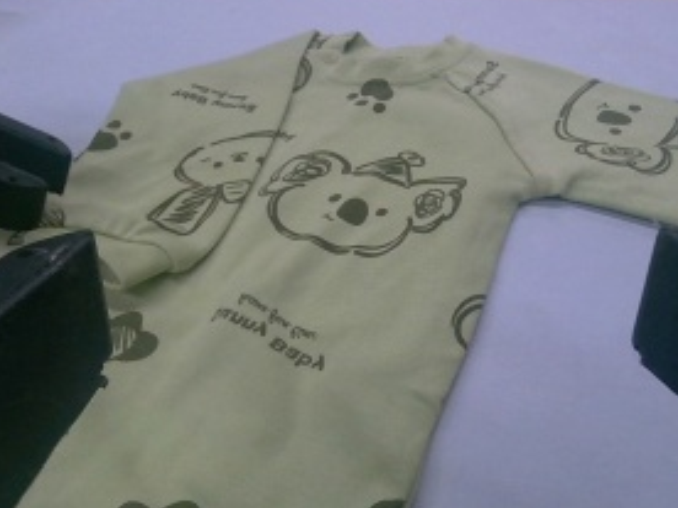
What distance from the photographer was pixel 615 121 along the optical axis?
265mm

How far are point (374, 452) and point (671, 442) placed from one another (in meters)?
0.084

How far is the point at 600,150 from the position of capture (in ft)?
0.812

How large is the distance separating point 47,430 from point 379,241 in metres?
0.164

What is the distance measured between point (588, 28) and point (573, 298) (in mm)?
236

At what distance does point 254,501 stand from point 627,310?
0.138m

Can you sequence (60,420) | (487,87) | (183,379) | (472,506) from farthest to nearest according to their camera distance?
(487,87) → (183,379) → (472,506) → (60,420)

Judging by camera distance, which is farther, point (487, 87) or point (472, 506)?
point (487, 87)

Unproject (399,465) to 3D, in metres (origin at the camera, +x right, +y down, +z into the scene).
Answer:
(0.017, 0.060, 0.152)

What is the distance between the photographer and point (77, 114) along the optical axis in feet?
1.148

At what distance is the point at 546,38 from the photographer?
34.4 centimetres

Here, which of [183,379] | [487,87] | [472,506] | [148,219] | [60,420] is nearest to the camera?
[60,420]

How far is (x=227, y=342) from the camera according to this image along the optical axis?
19.3 centimetres

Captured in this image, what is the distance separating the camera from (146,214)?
25.4 centimetres

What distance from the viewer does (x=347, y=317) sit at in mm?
195

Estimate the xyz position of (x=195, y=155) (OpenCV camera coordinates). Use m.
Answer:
(-0.078, -0.053, 0.287)

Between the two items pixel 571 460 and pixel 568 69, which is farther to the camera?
pixel 568 69

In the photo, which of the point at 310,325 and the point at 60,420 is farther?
the point at 310,325

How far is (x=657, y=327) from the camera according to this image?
0.087m

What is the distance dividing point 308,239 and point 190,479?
0.350ft

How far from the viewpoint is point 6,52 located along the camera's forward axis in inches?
17.71

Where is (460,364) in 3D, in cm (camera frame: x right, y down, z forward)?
(4.0, 3.7, 17.7)

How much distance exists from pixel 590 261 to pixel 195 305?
0.153 metres
